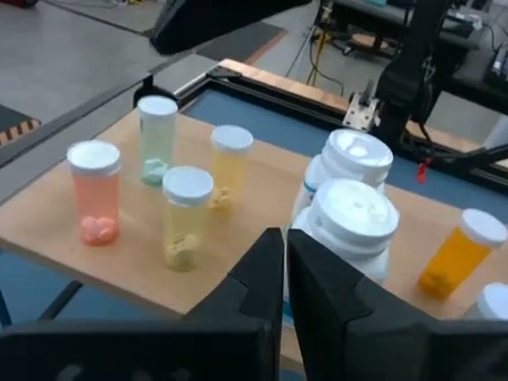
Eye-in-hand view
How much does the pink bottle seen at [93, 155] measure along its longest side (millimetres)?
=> Best guess, 62 mm.
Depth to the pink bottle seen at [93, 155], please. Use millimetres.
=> Around 199 mm.
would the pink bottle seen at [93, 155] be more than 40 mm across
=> No.
